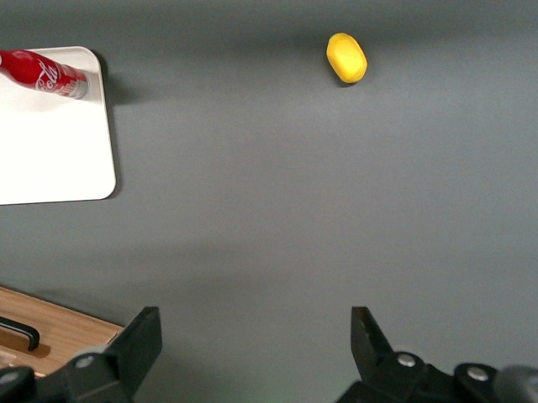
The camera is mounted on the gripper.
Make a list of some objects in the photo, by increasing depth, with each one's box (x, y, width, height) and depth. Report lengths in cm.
red coca-cola bottle: [0, 50, 89, 49]; 45.0 cm
yellow lemon: [326, 33, 41, 51]; 51.8 cm
wooden box: [0, 287, 123, 89]; 58.0 cm
white tray: [0, 47, 116, 158]; 59.2 cm

